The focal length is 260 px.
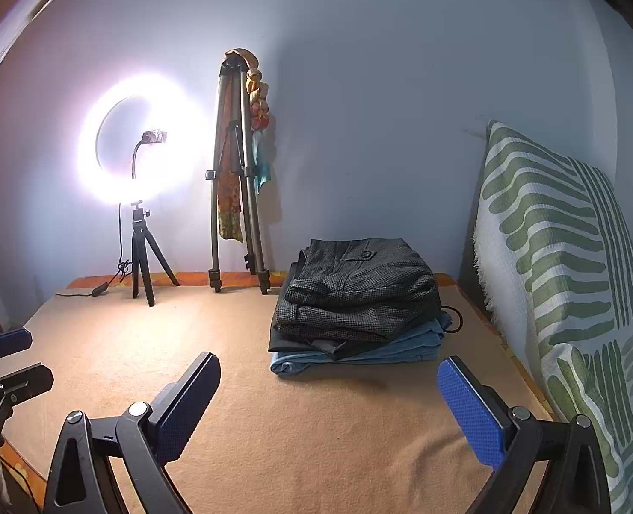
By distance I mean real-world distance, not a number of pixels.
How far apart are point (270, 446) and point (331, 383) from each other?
113 millimetres

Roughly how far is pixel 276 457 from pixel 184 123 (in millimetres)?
602

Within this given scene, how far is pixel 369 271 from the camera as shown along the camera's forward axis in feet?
1.071

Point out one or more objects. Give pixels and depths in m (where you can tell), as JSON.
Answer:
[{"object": "tall tripod", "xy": [215, 221], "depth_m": 0.477}, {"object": "ring light", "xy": [91, 152]}]

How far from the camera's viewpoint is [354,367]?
323mm

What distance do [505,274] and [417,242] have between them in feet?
0.774

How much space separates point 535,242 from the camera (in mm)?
373

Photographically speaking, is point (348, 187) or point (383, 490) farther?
point (348, 187)

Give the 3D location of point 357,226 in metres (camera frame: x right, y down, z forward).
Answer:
(0.093, -0.070, 0.595)

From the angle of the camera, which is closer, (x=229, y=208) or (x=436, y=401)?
(x=436, y=401)

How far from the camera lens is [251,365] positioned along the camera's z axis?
1.072 feet

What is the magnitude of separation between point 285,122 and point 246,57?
0.574 feet

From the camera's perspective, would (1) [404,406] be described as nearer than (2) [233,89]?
Yes

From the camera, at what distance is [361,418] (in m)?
0.247

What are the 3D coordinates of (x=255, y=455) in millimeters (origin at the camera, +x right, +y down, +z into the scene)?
(-62, 192, 200)

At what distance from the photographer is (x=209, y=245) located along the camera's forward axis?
0.599 m

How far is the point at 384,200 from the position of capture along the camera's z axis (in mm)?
573

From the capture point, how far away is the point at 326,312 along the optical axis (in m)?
0.307
